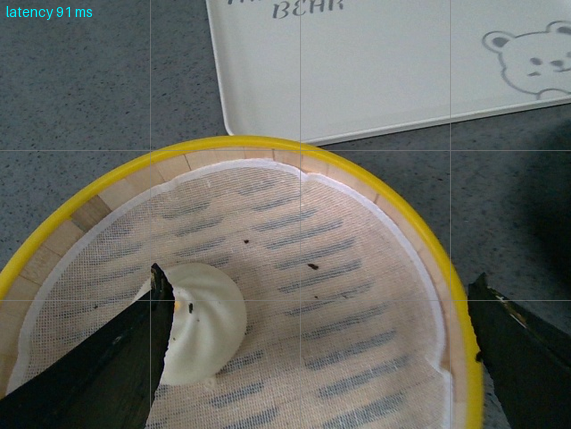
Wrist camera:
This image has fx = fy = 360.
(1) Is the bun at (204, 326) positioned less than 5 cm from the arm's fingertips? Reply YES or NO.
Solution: NO
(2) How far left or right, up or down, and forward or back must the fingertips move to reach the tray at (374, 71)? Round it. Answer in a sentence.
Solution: Relative to the gripper's fingertips, the tray at (374, 71) is positioned 7 cm to the right, 2 cm up and 27 cm forward.
